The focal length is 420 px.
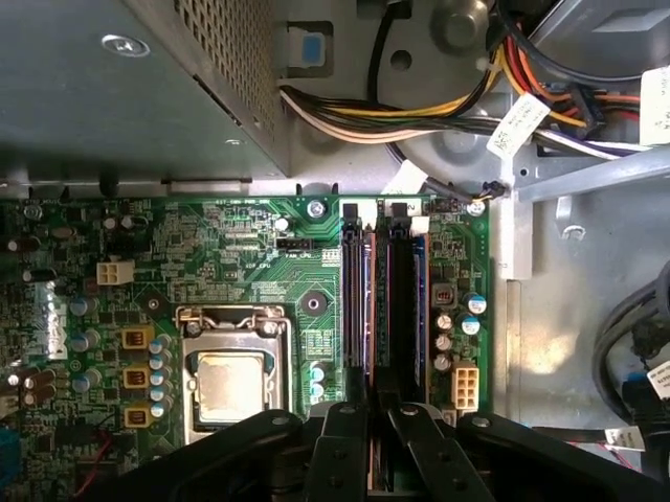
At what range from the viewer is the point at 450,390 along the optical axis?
18.2 centimetres

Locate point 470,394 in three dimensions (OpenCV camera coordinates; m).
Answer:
(0.059, 0.061, 0.181)

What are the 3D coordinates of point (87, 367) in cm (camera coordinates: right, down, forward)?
(-11.8, 5.3, 19.4)

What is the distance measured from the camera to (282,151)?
0.563 ft

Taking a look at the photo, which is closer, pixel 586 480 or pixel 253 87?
pixel 586 480

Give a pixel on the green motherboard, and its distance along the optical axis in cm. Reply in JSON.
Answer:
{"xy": [242, 252], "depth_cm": 19.0}

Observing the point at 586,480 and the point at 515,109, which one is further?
the point at 515,109

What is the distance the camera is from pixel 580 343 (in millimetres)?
205

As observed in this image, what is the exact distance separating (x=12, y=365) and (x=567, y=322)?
27.1cm

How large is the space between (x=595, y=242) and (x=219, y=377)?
0.630ft

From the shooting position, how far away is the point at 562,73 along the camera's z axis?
110mm

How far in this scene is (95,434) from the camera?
0.20 m

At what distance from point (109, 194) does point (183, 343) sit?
81 millimetres

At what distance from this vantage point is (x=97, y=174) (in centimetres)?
18.0

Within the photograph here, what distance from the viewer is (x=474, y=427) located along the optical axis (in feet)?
0.34

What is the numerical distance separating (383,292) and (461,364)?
0.171 ft

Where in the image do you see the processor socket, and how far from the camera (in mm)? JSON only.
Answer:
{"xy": [231, 382], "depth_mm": 188}

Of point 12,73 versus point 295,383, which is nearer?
point 12,73

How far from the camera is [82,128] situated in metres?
0.10
